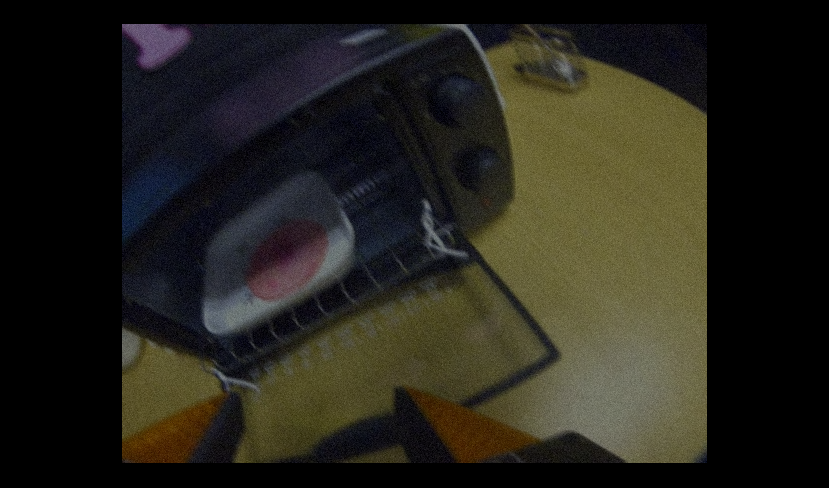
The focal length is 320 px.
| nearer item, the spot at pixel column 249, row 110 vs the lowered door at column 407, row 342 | the spot at pixel column 249, row 110 |
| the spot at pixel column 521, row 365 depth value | 0.217 m |
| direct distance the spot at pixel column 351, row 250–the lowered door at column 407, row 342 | 0.102 m |
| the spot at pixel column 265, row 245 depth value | 0.261 m |
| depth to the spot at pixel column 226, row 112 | 0.211 m |
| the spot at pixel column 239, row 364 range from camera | 0.223 m |
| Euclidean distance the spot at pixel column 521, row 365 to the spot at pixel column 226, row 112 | 0.324 m |
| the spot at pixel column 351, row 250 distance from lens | 0.226 m |
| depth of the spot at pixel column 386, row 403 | 0.227 m |
